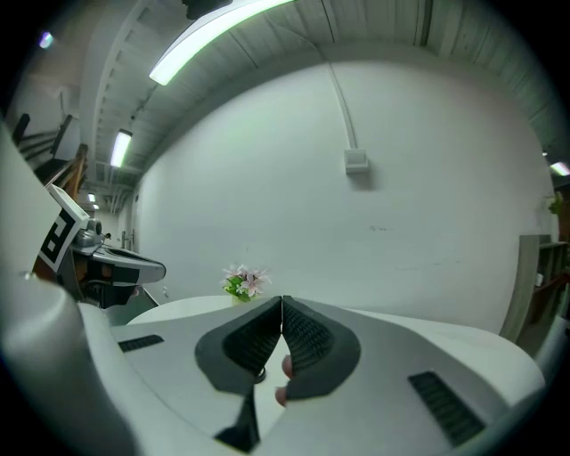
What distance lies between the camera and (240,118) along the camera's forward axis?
2.452 feet

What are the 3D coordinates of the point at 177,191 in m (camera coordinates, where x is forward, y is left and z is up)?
(1.028, 0.976, 0.364)

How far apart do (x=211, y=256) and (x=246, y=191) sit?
0.46 metres

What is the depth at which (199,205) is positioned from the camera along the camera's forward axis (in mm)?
859

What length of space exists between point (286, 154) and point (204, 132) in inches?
36.21

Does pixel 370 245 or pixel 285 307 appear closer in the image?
pixel 285 307

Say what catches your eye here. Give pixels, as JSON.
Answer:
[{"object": "pencil", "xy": [285, 366]}]

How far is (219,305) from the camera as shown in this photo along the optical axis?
0.49 m

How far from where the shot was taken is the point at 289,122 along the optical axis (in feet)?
1.96

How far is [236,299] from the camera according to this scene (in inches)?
16.45

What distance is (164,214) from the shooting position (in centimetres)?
114.7

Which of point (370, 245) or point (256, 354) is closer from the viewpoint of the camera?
point (256, 354)

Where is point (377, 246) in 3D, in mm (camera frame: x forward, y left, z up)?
(437, -343, -58)

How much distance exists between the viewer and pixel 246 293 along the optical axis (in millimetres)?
390

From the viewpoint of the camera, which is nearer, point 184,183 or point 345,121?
point 345,121

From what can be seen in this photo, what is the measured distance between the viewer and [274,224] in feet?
2.00

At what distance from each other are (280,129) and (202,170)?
2.132ft

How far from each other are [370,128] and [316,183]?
359 mm
